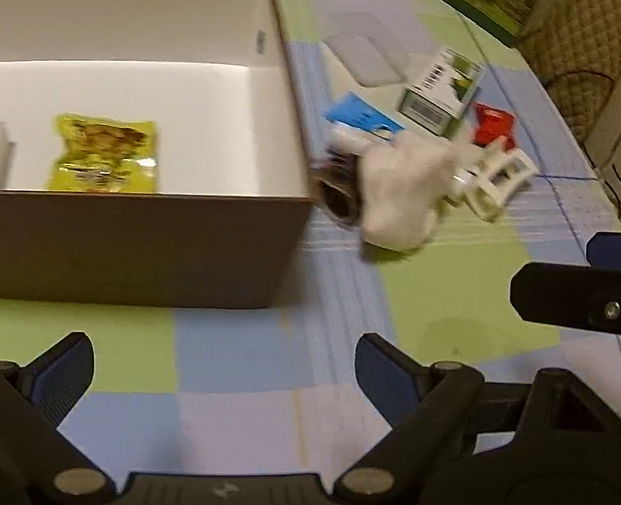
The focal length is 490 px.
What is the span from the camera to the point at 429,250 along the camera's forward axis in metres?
0.38

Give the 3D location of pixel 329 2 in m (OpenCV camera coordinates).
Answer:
(0.032, -0.296, 0.538)

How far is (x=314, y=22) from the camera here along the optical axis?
19.93 inches

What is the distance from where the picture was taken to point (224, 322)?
0.997 feet

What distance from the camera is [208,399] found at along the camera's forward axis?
0.28 metres

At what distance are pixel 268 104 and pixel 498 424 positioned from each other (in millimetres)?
285

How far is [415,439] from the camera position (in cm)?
7.6

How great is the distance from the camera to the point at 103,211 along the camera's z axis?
8.07 inches

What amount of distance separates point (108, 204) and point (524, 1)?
57.5 cm

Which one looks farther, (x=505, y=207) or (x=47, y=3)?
(x=505, y=207)

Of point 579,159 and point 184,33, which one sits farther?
point 579,159

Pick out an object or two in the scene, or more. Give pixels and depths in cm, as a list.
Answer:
- yellow foil packet [103, 154]: 32.7 cm

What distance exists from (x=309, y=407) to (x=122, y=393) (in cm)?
11.1

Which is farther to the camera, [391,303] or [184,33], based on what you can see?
[184,33]

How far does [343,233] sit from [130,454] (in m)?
0.21

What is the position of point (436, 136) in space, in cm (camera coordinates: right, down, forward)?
(12.2, -10.7, 44.9)

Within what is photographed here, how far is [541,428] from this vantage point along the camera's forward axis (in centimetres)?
7.5

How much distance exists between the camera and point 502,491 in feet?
0.19
